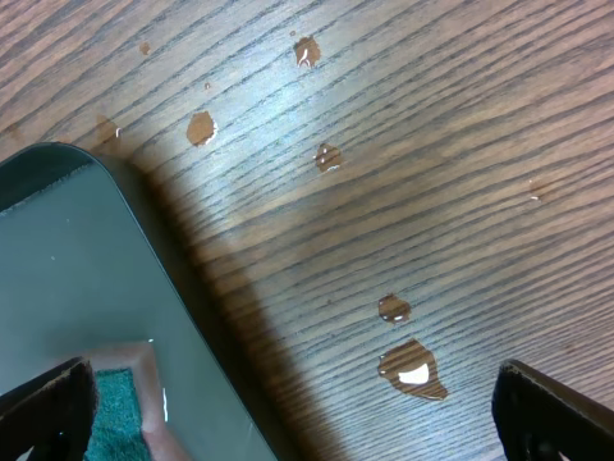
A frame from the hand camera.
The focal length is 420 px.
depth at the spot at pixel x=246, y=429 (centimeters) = 21.4
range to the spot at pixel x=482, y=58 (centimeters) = 17.7
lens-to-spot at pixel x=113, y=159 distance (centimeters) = 18.0
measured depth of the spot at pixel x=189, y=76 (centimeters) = 18.1
